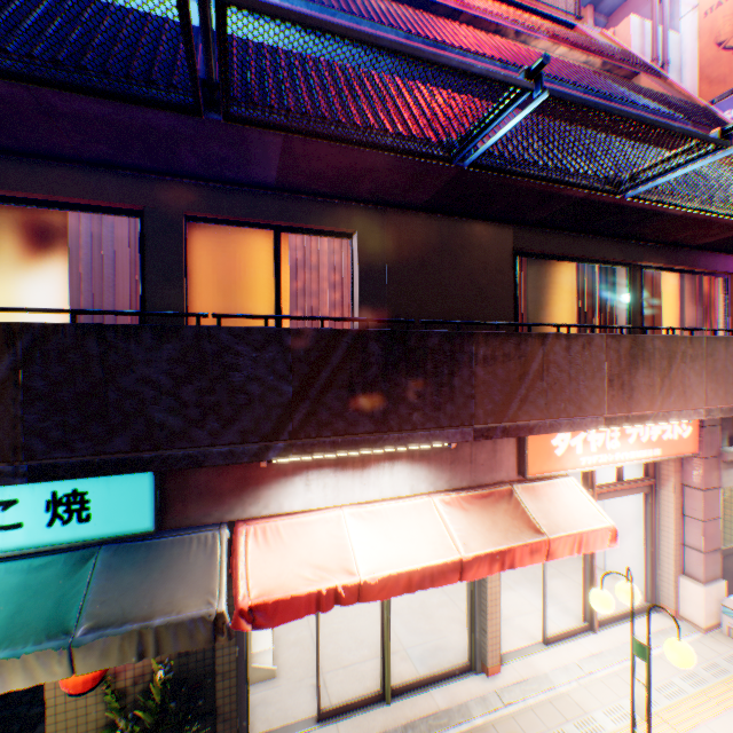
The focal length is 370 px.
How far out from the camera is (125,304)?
14.5ft

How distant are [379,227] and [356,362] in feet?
8.02

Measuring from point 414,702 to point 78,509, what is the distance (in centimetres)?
538

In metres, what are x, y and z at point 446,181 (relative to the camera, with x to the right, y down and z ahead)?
(0.98, -2.27, 4.50)

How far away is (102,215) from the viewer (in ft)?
14.2

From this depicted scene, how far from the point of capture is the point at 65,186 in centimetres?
394

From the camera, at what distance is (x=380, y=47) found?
249 cm

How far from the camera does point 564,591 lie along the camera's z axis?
26.4ft

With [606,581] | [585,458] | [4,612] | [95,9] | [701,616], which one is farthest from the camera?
[606,581]

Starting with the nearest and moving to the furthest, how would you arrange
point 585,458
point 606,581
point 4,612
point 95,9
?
point 4,612 → point 95,9 → point 585,458 → point 606,581

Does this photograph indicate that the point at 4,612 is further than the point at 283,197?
No

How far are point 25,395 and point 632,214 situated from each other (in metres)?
7.65

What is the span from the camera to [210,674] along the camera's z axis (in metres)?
4.84

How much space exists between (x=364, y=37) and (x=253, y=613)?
16.2 feet

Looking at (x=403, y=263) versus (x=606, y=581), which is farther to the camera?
(x=606, y=581)

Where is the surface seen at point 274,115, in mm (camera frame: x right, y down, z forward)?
(-806, -2198, 3205)

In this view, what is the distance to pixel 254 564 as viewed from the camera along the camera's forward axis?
13.0 ft

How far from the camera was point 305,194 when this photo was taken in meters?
4.74

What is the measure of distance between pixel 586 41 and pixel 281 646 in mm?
17376

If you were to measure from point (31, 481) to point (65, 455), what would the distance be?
0.96ft

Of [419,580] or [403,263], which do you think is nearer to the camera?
[419,580]

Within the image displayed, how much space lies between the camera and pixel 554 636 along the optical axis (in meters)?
6.59

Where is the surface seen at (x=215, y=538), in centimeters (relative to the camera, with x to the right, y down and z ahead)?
(-167, 191, 406)
